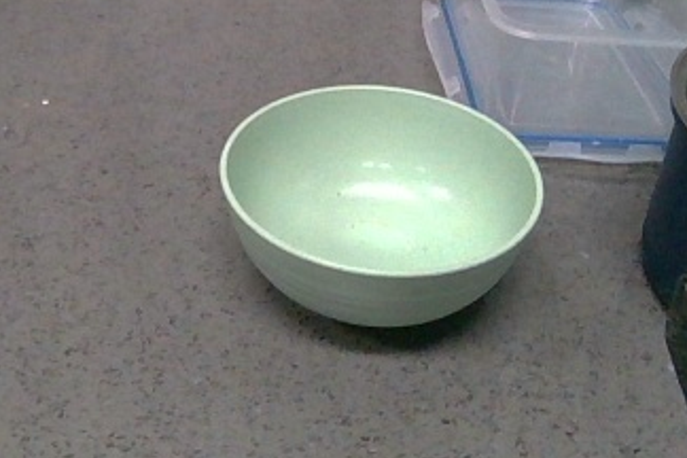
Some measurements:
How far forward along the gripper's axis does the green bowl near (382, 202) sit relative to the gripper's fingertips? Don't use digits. Twenty-six centimetres
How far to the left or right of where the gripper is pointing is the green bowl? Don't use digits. Six centimetres to the right
